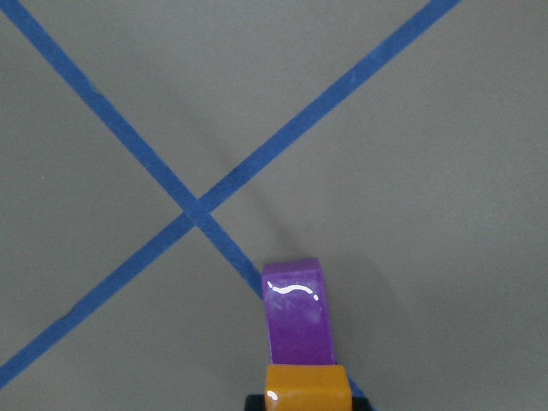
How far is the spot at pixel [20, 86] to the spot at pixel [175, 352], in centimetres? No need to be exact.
17 centimetres
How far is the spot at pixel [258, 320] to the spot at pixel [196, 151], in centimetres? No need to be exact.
10 centimetres
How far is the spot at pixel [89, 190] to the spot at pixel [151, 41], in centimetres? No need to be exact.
9 centimetres
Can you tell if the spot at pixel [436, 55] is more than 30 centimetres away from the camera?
nope
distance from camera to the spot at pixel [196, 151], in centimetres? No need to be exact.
21 centimetres
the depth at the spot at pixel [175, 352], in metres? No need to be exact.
0.23 metres
